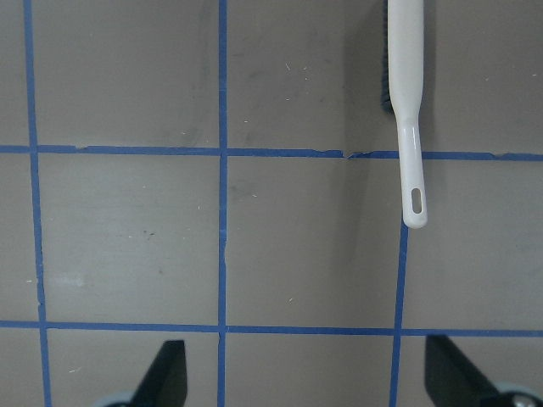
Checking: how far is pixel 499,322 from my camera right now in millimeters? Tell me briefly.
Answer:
It's about 534 mm away.
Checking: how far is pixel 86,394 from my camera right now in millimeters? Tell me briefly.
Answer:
It's about 553 mm away.
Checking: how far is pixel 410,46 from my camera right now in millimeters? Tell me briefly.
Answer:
It's about 433 mm away.
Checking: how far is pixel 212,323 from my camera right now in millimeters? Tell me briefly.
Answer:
It's about 537 mm away.
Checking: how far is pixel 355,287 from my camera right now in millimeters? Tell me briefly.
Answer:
It's about 528 mm away.
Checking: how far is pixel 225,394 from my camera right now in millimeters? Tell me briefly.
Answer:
It's about 552 mm away.
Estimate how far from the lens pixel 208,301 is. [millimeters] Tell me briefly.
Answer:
Around 532 mm.
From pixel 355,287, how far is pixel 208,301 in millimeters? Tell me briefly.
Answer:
About 199 mm apart.
